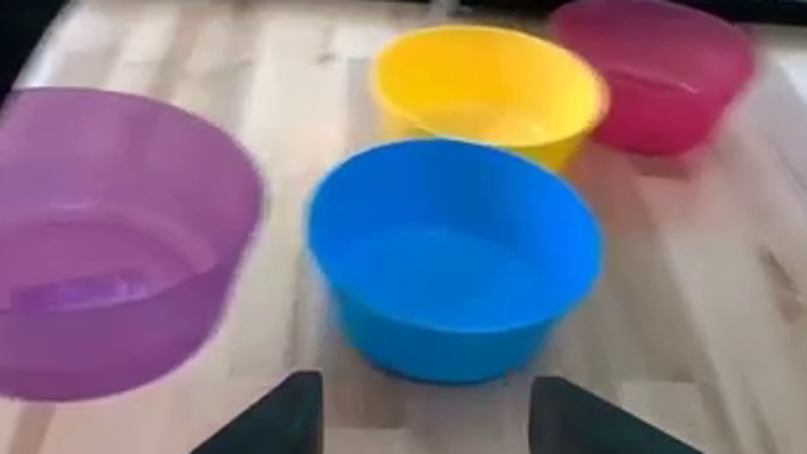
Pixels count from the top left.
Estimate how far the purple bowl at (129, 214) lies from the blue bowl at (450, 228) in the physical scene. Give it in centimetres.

Going straight from the blue bowl at (450, 228) to the purple bowl at (129, 214) covers 15.2 cm.

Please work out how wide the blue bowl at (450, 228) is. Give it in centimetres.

The true width of the blue bowl at (450, 228) is 11.9 cm.

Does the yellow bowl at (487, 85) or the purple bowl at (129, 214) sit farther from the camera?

Ranking the yellow bowl at (487, 85) and the purple bowl at (129, 214) by depth, the farther comes out as the yellow bowl.

